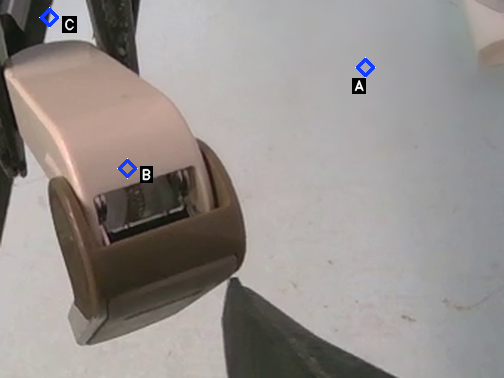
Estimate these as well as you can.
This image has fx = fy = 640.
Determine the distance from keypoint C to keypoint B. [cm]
38.4

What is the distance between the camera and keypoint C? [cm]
44.4

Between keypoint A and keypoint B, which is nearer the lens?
keypoint B

